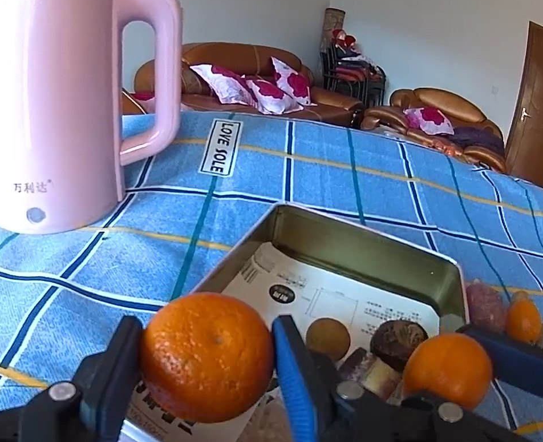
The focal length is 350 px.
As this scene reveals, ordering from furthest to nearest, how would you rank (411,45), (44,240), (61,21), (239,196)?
(411,45)
(239,196)
(44,240)
(61,21)

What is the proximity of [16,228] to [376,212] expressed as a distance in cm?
34.8

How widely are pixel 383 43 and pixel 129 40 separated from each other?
10.187 ft

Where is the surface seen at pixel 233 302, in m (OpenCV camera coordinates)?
(-0.012, 0.027, 0.115)

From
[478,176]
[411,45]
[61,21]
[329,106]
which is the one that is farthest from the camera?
[411,45]

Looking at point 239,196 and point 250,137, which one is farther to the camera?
point 250,137

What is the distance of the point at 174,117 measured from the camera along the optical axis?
0.298 m

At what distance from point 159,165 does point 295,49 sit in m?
3.858

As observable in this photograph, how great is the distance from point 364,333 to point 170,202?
0.210 m

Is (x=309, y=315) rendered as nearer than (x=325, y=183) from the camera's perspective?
Yes

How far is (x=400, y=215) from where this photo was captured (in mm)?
364

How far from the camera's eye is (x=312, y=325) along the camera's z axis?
0.637 feet

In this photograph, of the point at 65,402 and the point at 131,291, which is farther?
the point at 131,291

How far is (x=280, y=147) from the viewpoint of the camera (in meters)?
0.404

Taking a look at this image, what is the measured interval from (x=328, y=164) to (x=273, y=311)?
227 millimetres

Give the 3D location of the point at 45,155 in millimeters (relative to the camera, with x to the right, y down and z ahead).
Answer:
(-172, -53, 226)

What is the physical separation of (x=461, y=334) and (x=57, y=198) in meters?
0.282

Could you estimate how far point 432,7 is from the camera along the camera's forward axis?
331.0 centimetres

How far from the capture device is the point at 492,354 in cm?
11.3

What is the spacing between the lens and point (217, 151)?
0.385 meters

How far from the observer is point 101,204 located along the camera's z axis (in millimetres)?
283

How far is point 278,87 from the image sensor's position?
2839 mm

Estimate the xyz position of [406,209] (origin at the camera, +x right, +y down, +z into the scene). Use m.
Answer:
(0.154, -0.014, 0.374)
